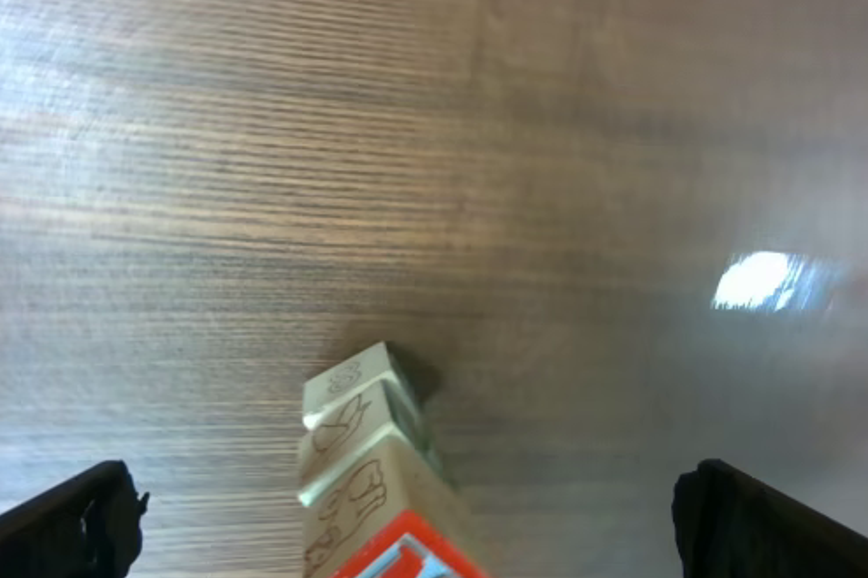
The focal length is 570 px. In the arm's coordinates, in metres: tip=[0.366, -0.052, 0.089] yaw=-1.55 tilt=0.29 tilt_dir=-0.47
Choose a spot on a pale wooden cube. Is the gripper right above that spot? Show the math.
Pale wooden cube: at (369, 368)
Spot straight below the gripper: (371, 327)
Error right in the picture ~ -0.001 m
Error up in the picture ~ -0.008 m
Picture right, in the arm's axes = (cos(yaw), sin(yaw)) = (cos(-1.55), sin(-1.55)) = (0.021, -1.000)
Picture up, in the arm's axes = (-sin(yaw), cos(yaw)) = (1.000, 0.021)
Move = error right * picture right + error up * picture up = -0.001 * (0.021, -1.000) + (-0.008) * (1.000, 0.021) = (-0.008, 0.001) m
New position = tip + move = (0.366, -0.052) + (-0.008, 0.001) = (0.358, -0.051) m
Distance to move = sqrt((-0.008)**2 + 0.001**2) = 0.008 m
Lined up (within 0.02 m)? 0.008 < 0.02, so yes
